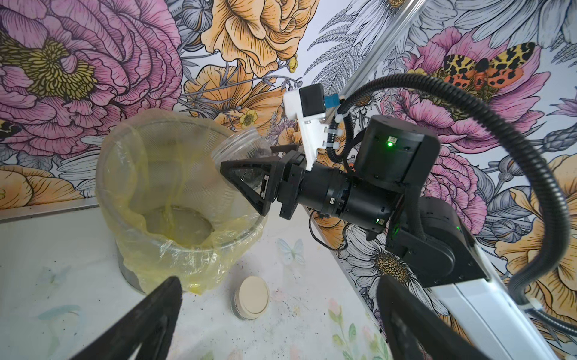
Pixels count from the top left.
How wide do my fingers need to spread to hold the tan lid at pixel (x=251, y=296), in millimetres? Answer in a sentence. I'd say 75 millimeters.
